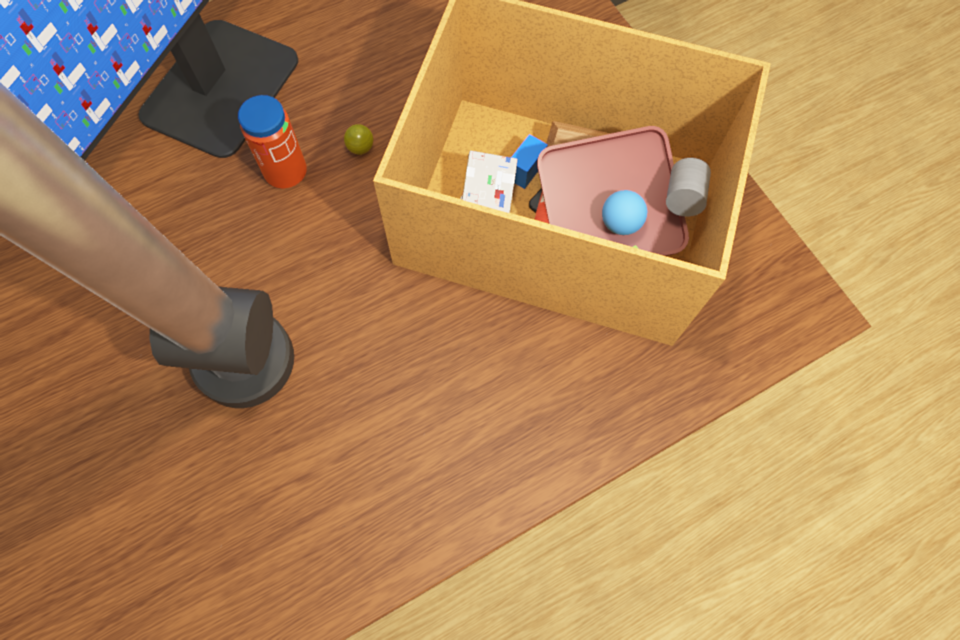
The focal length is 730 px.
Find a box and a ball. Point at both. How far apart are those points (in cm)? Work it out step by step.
Box: at (489, 180), depth ≈ 98.8 cm
Ball: at (358, 139), depth ≈ 105.4 cm
Offset across the image ≈ 20.1 cm
Depth offset = 105.4 - 98.8 = 6.6 cm
Total distance = √(offset across the image² + depth offset²) = √(20.1² + 6.6²) = 21.2 cm
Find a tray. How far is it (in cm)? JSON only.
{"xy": [607, 173], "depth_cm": 96.4}
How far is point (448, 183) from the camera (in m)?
1.071
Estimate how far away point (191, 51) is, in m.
1.040
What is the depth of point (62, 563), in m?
0.881
